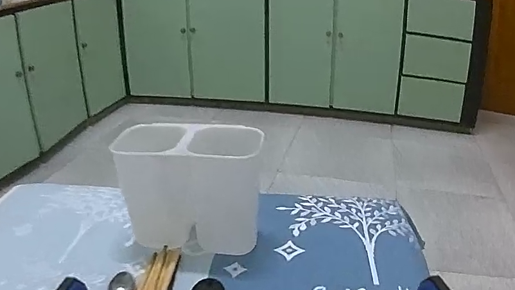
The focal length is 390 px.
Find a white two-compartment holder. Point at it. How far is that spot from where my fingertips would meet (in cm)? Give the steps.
Where the fingertips would meet: pixel (255, 280), depth ≈ 12.9 cm
White two-compartment holder: pixel (185, 177), depth ≈ 38.1 cm
Ahead = object depth − fingertip depth = 38.1 − 12.9 = 25.2 cm
Right of the fingertips ≈ -6.6 cm
Down from the fingertips ≈ -3.2 cm
Total distance = √(ahead² + right² + down²) = √(25.2² + (-6.6)² + (-3.2)²) = 26.2 cm
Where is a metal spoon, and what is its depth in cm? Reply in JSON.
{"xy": [121, 287], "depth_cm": 36.8}
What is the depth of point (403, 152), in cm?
178.9
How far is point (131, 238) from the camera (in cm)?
44.6
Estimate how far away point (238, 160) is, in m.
0.360
